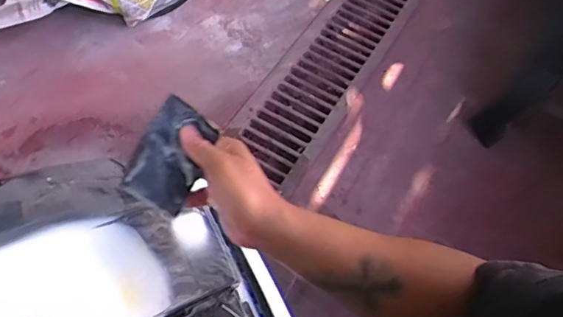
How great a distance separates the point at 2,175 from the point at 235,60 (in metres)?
0.910

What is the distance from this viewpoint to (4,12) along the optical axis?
1645 millimetres

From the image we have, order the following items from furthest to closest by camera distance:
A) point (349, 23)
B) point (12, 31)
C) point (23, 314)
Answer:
1. point (349, 23)
2. point (12, 31)
3. point (23, 314)

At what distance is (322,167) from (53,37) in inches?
45.12

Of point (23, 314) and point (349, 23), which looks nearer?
point (23, 314)

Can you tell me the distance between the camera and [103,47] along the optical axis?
206.5 centimetres

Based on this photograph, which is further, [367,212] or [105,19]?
[105,19]

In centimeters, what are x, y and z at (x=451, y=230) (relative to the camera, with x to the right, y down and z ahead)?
(62.1, 26.2, 192.1)

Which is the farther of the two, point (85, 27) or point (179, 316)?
point (85, 27)

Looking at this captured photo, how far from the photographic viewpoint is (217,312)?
64.2 centimetres

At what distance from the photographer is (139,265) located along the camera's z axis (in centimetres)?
55.8

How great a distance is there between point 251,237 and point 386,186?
135.8 centimetres

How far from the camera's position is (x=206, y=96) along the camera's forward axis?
1992mm

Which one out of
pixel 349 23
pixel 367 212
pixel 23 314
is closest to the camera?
pixel 23 314

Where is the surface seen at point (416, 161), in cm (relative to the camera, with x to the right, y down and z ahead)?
(48.6, 0.9, 188.5)

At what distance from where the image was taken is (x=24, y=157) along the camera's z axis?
1713mm

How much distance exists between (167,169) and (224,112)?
4.722ft

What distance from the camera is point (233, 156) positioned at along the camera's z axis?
0.509 m

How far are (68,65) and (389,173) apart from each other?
132.2cm

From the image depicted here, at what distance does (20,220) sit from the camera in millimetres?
825

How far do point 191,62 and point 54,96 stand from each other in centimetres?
50.5

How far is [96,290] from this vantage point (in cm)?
50.2

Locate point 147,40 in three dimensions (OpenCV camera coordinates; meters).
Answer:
(-0.522, -0.461, 2.045)
